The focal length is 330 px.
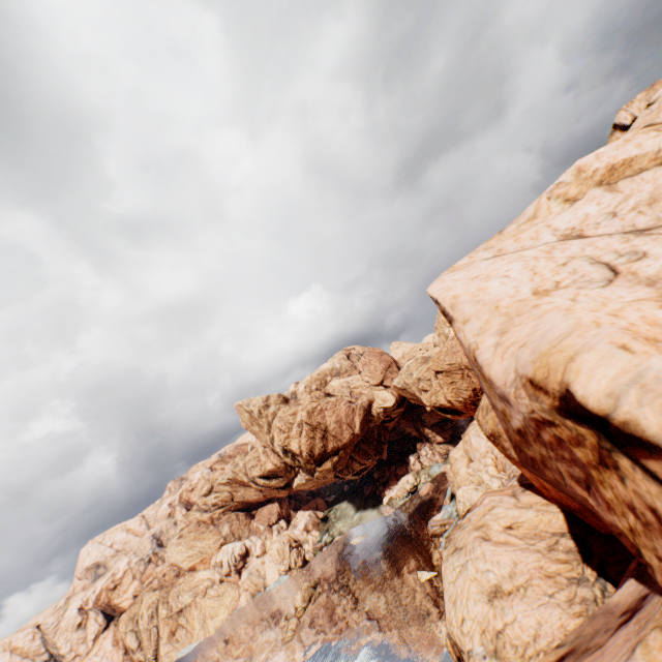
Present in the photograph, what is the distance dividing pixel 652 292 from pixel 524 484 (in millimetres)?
21519

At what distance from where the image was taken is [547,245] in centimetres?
1108

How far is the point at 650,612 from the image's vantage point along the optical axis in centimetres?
599

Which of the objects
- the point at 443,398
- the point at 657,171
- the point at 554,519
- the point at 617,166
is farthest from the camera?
the point at 443,398

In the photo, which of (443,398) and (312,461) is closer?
(443,398)

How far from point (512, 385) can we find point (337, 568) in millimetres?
81480

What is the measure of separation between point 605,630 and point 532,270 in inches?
346

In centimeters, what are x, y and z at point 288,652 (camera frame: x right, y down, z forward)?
(-693, 5182, 5341)

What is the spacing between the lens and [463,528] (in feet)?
69.8

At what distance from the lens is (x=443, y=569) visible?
1998 centimetres

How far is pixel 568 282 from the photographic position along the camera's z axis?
356 inches

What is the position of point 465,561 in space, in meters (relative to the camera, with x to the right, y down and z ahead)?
(7.49, 12.77, 18.36)

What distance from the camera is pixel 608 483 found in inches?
232

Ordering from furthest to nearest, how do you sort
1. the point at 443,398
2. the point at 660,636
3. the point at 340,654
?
the point at 443,398, the point at 340,654, the point at 660,636

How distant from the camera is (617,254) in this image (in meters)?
9.32

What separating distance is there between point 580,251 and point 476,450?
183 ft

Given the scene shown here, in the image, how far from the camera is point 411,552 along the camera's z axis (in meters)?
58.3

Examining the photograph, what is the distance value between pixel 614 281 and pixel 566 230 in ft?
13.7

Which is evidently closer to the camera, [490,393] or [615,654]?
[615,654]

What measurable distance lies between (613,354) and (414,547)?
66612mm

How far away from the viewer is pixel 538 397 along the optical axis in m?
6.68

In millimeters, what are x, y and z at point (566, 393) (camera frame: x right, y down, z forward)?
(4352, 1157, 6121)

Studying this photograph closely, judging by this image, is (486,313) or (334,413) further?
(334,413)
